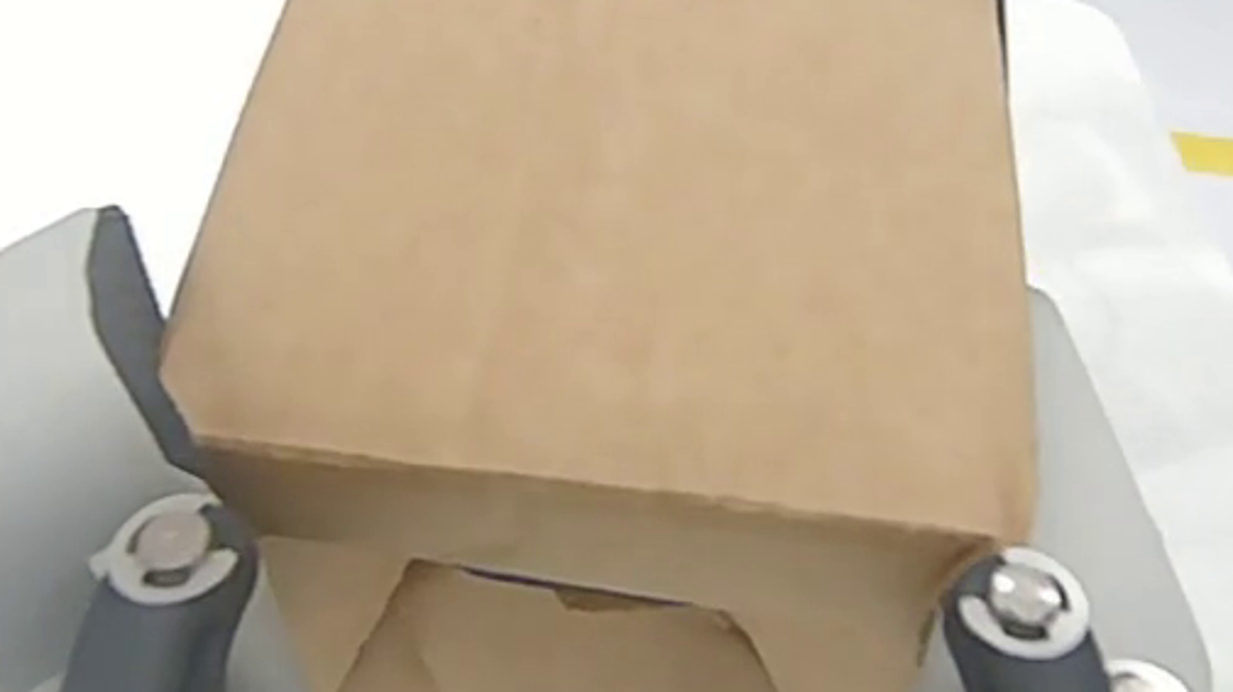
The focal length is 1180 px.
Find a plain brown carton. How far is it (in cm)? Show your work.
Pixel: (603, 346)
Opposite edges: (192, 256), (1029, 387)
Apparent size = sqrt((1029 - 192)^2 + (387 - 256)^2) = 847 px
Physical size ≈ 7.6 cm
Depth = focal length * physical size / apparent size = 1180 * 7.6 / 847 = 10.6 cm
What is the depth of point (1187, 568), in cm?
37.8
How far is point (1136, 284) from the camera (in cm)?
48.7
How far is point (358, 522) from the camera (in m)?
0.105
